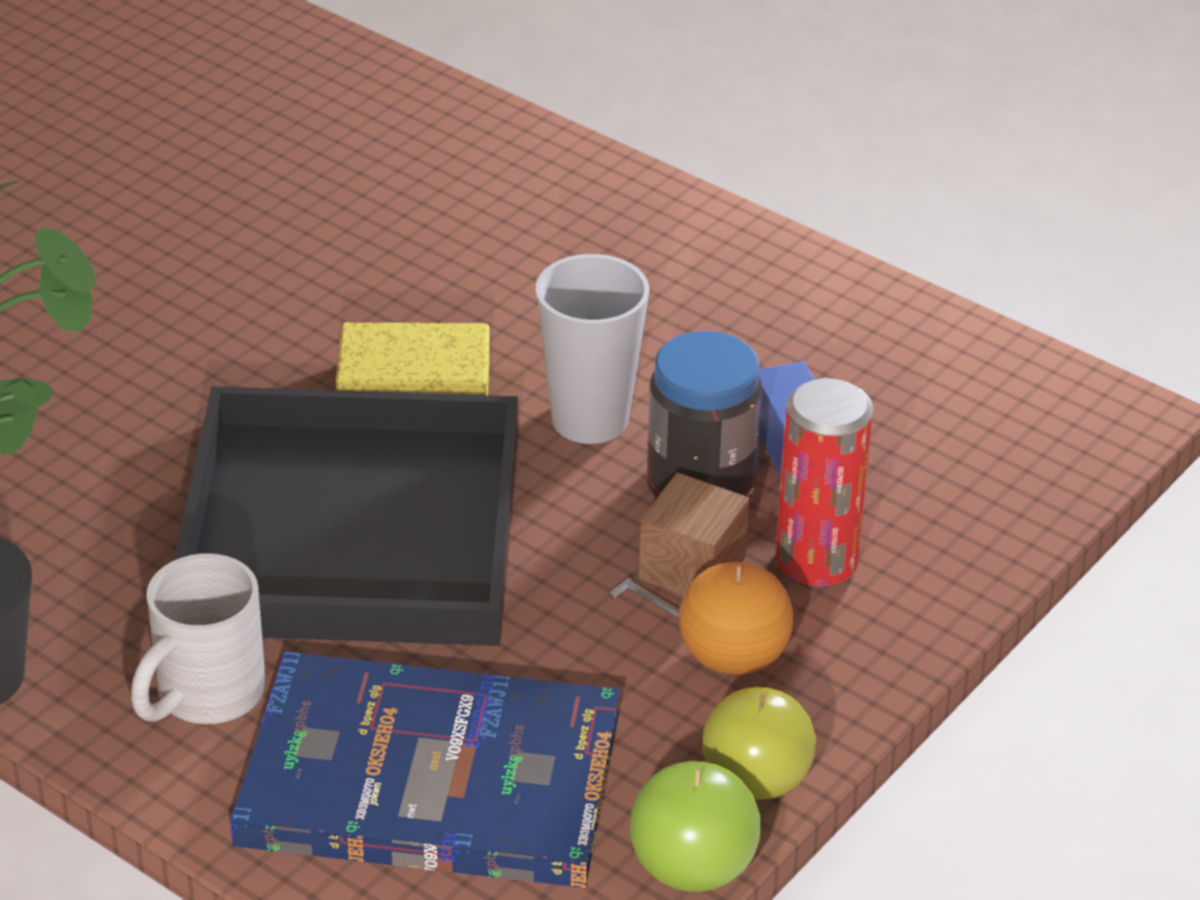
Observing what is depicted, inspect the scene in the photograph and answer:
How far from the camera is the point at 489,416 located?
1.952 m

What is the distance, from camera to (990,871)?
100.05 inches

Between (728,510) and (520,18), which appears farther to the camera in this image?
(520,18)

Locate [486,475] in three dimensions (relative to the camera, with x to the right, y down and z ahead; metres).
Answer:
(-0.075, 0.017, 1.929)

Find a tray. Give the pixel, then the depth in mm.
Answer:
(360,510), 1900 mm

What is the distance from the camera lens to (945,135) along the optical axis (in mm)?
3403

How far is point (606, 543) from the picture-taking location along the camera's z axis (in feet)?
6.181

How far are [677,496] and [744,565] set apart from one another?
8.5 cm

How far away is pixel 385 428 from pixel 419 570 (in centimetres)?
14.2

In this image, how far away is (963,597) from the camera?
6.071 feet

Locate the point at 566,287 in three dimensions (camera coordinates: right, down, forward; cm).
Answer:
(-2.2, -10.8, 194.1)

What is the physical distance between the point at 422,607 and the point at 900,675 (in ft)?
0.971

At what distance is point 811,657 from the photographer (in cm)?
180.7

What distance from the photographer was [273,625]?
180.6 cm

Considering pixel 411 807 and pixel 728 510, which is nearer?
pixel 411 807

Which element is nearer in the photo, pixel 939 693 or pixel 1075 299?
pixel 939 693

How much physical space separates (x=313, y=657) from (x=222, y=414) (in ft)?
0.828

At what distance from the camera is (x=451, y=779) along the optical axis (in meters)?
1.697

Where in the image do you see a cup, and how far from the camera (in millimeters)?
[591,342], 1892 millimeters
